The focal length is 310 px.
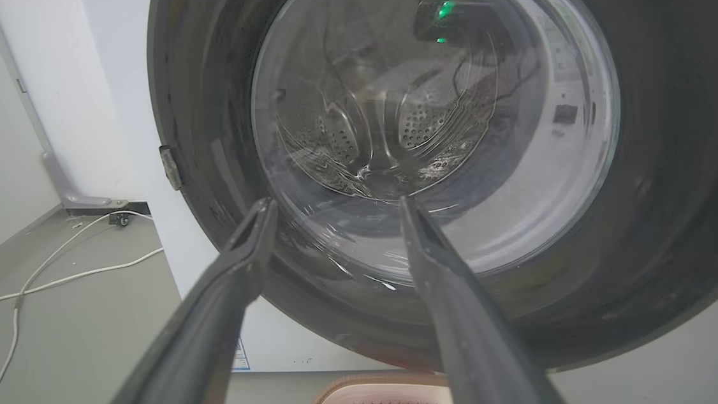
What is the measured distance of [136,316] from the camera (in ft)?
2.303

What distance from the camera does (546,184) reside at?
1.312 feet

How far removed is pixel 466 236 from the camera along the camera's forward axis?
0.418 m

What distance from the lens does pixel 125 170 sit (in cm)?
96.9

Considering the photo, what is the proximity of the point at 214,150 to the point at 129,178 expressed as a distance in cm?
90.0

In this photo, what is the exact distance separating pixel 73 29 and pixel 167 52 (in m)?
0.829

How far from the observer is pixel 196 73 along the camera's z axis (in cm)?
28.1

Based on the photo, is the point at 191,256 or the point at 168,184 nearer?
the point at 168,184

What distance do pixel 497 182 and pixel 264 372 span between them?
526mm

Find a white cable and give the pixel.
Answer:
(25,290)

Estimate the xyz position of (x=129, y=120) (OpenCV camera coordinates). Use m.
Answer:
(-0.249, -0.087, 0.319)

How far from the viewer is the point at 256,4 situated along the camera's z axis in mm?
270

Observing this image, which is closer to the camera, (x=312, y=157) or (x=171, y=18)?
(x=171, y=18)

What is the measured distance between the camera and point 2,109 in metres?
0.765

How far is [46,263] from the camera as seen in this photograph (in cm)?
84.0

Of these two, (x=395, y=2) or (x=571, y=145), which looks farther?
(x=571, y=145)

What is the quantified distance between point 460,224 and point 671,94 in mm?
244

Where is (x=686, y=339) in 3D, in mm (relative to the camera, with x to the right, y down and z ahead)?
(686, 289, 656)
